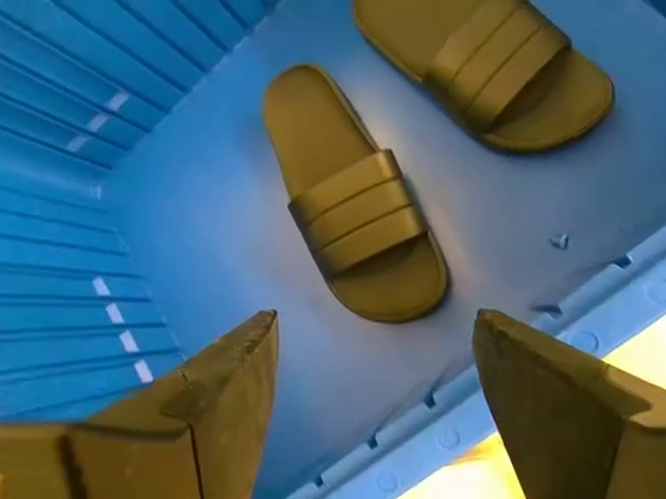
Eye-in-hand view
Less than 300 mm from the camera: is that where the spot at pixel <45, 248> is?
Nope
Please report the distance between the lens and the spot at pixel <502, 144>. Report lengths in millimetres.
About 356 mm
distance camera the spot at pixel <172, 276>
Report lengths in millimetres.
About 466 mm
From where this photo was taken, how far away is the spot at pixel <396, 241>? Report lengths in millimetres.
About 354 mm
